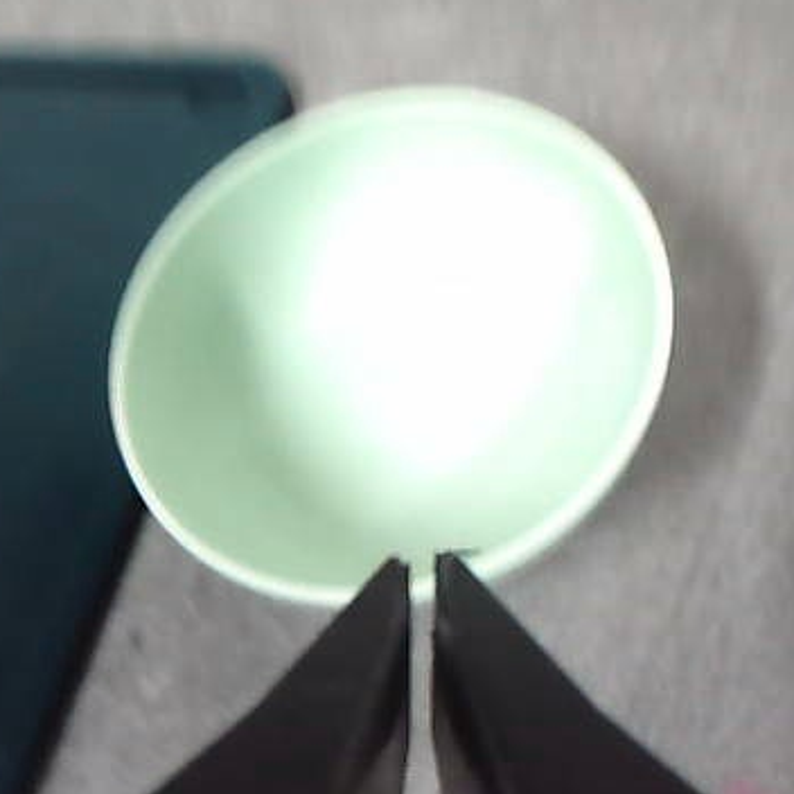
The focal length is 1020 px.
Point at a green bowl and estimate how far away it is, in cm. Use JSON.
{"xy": [391, 334], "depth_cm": 30.4}
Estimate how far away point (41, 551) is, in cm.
29.0
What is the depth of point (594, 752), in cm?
8.0
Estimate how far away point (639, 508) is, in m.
0.260
